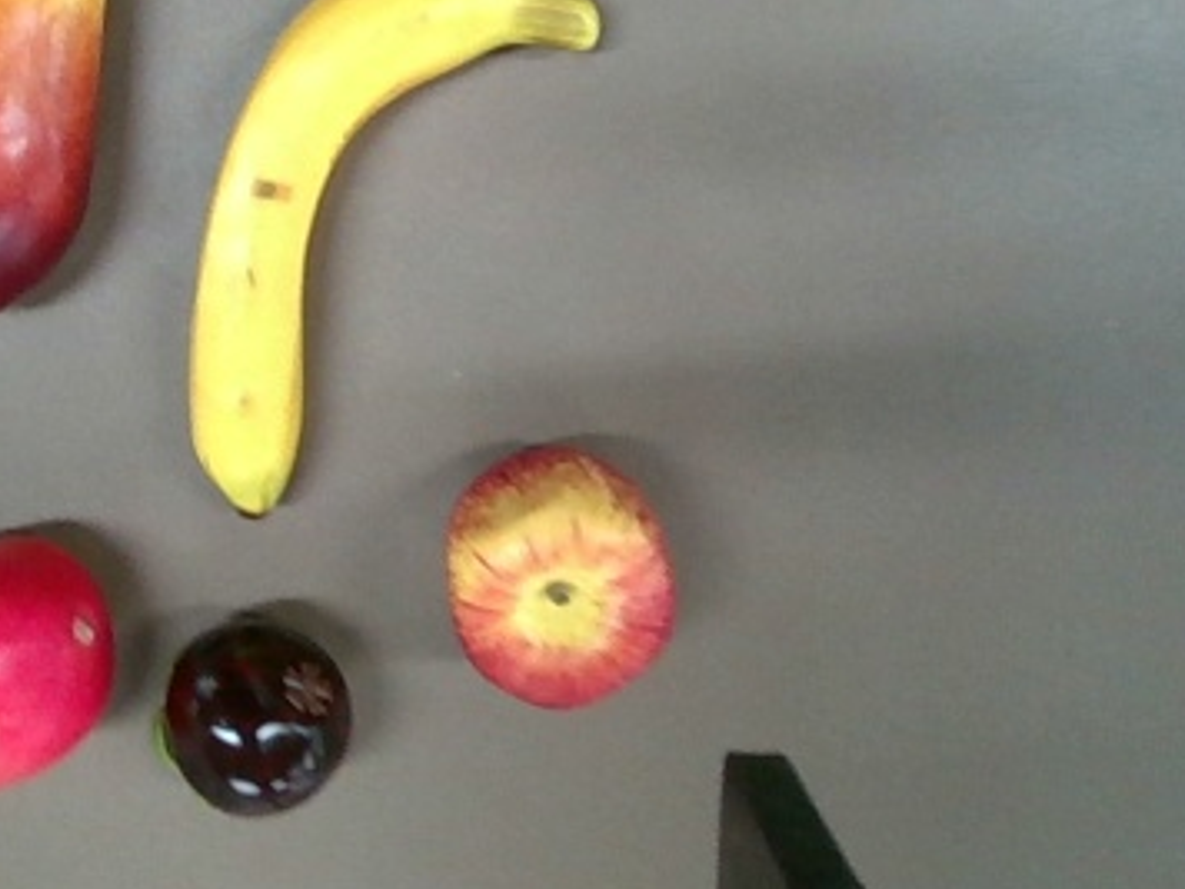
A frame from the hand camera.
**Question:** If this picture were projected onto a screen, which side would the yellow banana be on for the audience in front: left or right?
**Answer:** left

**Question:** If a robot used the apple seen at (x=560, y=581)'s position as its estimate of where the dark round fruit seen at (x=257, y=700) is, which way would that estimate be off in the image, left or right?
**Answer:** right

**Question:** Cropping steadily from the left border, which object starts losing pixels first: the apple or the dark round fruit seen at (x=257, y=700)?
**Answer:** the dark round fruit

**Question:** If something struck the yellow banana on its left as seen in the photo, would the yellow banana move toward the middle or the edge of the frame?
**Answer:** the middle

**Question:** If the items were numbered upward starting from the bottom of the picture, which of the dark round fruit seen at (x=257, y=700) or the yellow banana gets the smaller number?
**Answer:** the dark round fruit

